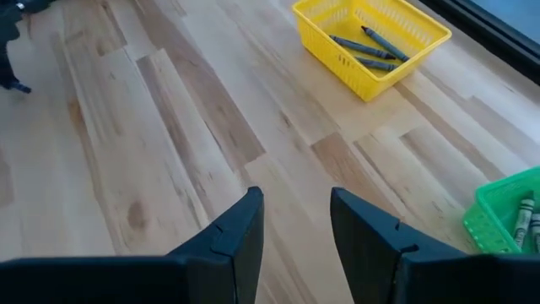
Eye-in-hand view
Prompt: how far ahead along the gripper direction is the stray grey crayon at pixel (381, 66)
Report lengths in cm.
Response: Approx. 26.5 centimetres.

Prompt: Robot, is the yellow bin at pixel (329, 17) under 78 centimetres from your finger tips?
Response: yep

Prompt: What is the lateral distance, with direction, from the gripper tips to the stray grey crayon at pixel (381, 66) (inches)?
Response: From here, 4.8 inches right.

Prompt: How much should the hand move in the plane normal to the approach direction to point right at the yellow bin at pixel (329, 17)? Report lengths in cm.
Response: Shift 6.2 centimetres right and 9.7 centimetres up.

